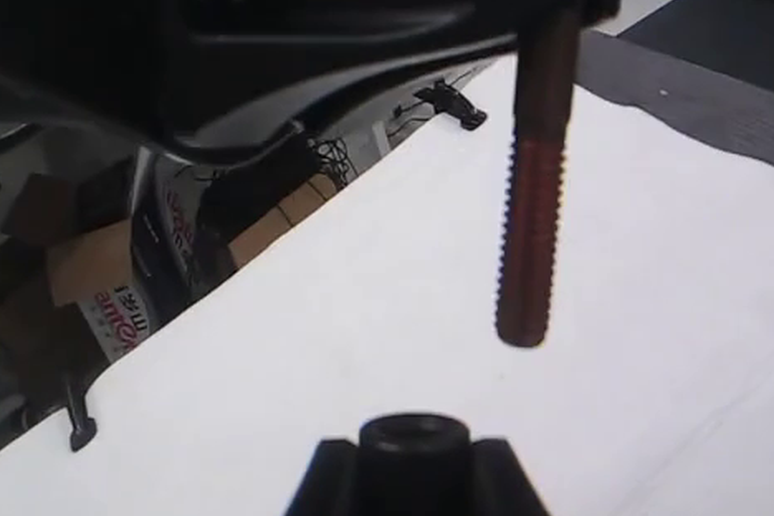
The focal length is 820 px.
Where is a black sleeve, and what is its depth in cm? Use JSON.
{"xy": [415, 439], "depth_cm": 10.2}
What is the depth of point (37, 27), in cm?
11.8
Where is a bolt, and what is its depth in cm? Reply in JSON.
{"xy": [530, 202], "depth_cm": 10.3}
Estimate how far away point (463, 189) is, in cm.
57.5
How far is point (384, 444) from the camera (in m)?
0.102
